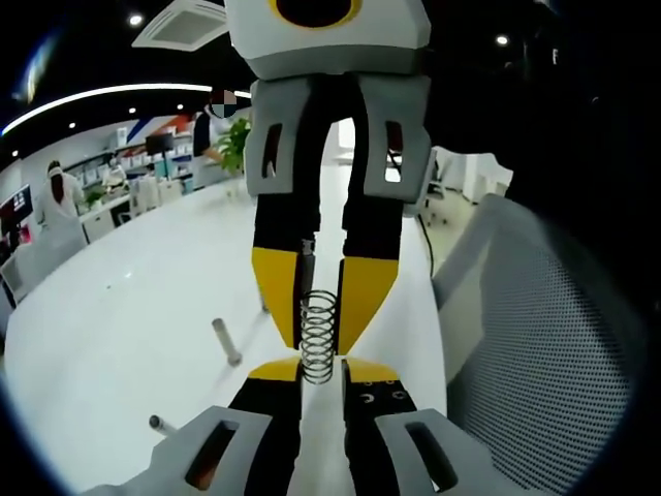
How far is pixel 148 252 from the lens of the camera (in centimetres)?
42.3

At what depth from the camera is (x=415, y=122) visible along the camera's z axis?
0.072 metres

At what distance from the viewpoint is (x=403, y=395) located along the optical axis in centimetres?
6.7

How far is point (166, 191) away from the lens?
2.215 metres

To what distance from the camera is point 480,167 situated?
3.303m

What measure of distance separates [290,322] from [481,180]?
467.7 cm

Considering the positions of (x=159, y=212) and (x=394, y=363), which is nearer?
(x=394, y=363)

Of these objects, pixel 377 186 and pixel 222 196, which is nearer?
pixel 377 186

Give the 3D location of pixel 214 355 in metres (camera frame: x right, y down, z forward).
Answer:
(-0.124, 0.110, 0.198)

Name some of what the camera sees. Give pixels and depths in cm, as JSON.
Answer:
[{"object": "thin metal pin", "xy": [306, 259], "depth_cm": 9.2}, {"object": "steel spring", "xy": [319, 335], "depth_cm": 9.0}]

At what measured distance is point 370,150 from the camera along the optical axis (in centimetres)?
7.8

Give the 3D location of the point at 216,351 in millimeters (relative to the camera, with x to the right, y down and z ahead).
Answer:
(-124, 107, 204)

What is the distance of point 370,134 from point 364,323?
0.250 ft

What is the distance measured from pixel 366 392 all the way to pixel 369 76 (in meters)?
0.131

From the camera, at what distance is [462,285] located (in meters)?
0.270

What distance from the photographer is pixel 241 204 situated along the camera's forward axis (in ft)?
2.483

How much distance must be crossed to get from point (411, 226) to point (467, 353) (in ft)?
1.234

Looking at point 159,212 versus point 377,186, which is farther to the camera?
point 159,212
